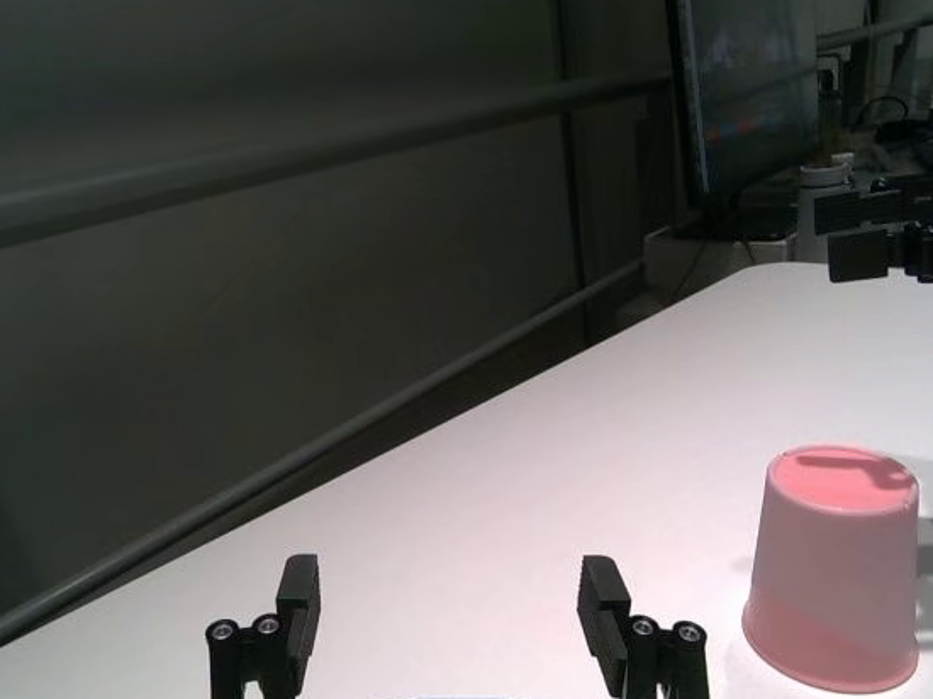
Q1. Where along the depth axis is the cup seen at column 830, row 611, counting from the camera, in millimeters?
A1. 259

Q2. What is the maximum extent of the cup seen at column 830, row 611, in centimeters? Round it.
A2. 10

